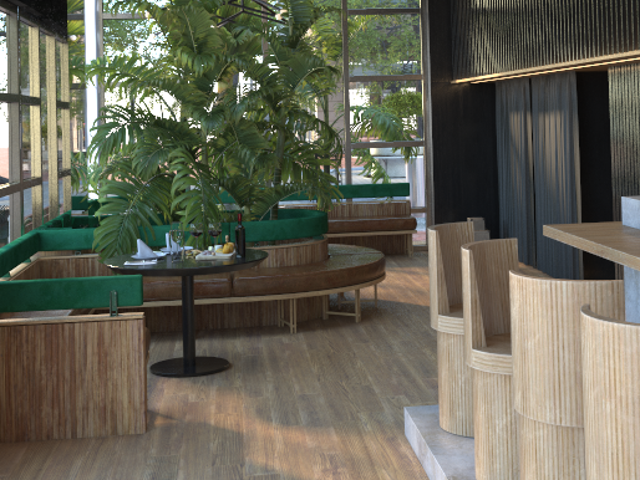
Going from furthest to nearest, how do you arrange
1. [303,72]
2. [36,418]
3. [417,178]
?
[417,178]
[303,72]
[36,418]

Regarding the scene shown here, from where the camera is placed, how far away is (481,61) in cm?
1165

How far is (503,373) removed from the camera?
14.7 feet

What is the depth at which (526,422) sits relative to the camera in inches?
153

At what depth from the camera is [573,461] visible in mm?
3762

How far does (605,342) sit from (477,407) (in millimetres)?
1747

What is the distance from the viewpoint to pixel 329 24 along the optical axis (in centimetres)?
1321

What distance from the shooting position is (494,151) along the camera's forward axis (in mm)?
13313

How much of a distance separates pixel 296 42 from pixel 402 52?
388 centimetres

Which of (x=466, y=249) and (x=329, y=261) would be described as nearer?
(x=466, y=249)

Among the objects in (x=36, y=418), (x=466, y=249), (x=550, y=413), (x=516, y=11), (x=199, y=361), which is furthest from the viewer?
(x=516, y=11)

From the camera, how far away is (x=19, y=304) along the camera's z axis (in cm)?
612

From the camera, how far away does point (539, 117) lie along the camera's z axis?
11.2 m

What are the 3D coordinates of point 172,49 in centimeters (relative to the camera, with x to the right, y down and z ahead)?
(-124, -160, 923)

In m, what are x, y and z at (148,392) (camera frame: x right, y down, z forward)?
(-1.05, 0.93, 7.12)

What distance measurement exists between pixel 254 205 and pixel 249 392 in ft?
9.50

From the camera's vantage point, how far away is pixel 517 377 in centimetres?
390

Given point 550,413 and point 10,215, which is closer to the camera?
point 550,413

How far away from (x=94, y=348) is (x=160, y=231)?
114 inches

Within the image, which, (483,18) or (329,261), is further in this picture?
(483,18)

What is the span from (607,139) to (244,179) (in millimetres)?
3471

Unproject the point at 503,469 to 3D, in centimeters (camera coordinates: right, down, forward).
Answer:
(74, 91, 457)

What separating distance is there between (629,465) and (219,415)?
382 cm
